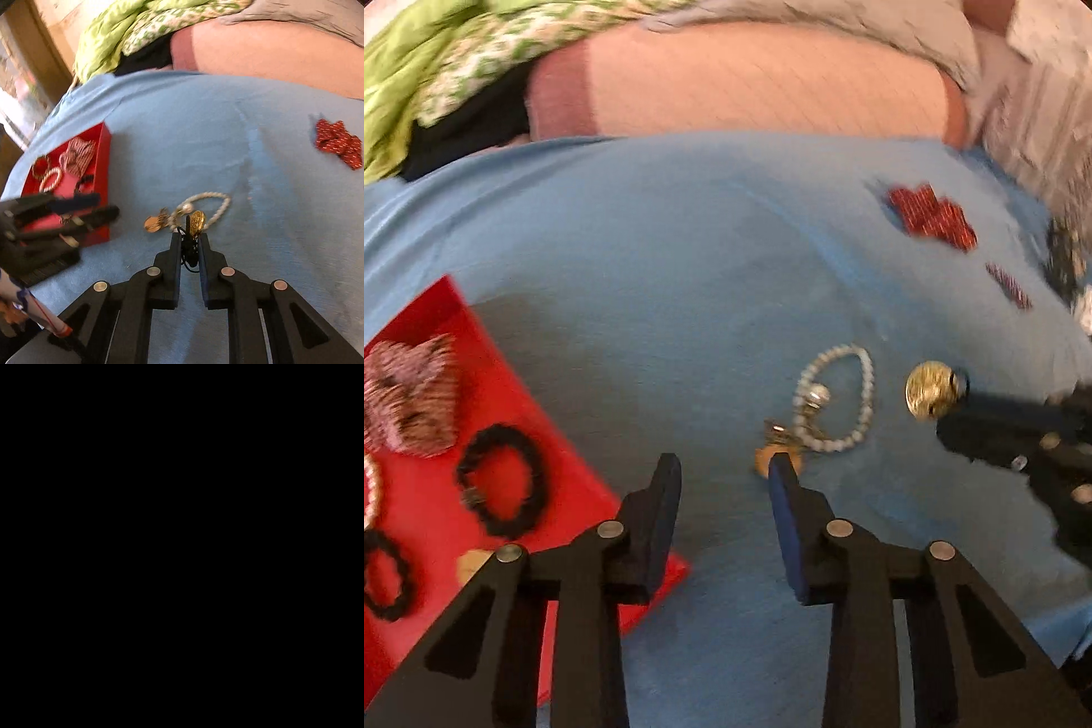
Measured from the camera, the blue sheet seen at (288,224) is 0.155 m away.
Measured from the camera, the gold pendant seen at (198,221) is 0.124 m away.
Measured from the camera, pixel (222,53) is 0.385 m away.
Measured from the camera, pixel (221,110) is 0.294 m away.
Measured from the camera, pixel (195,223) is 0.123 m away.
